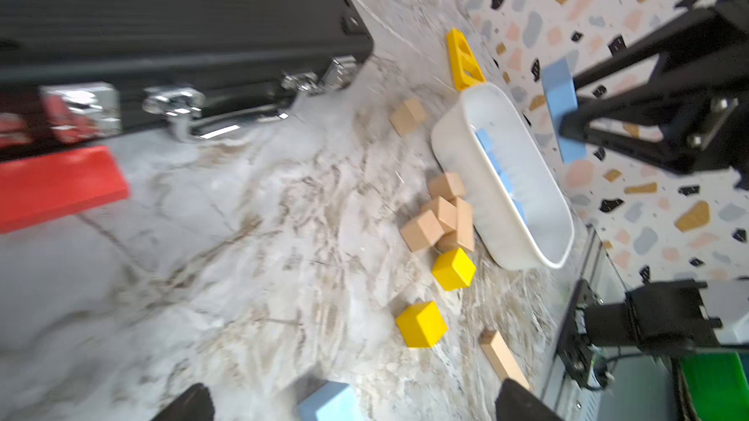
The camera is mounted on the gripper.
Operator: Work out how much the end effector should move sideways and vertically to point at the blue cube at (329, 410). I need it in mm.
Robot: Left by 16 millimetres, down by 93 millimetres
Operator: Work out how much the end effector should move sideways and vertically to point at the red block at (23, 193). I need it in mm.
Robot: Left by 173 millimetres, up by 39 millimetres
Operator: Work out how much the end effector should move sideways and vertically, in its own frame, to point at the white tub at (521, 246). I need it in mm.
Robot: Right by 205 millimetres, down by 83 millimetres
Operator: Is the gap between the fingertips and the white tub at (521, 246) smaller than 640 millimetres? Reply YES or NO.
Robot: YES
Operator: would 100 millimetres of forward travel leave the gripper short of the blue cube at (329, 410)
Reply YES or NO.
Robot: NO
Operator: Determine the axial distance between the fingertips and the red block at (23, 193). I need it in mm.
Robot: Roughly 80 millimetres
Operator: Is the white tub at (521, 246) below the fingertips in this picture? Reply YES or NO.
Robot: NO
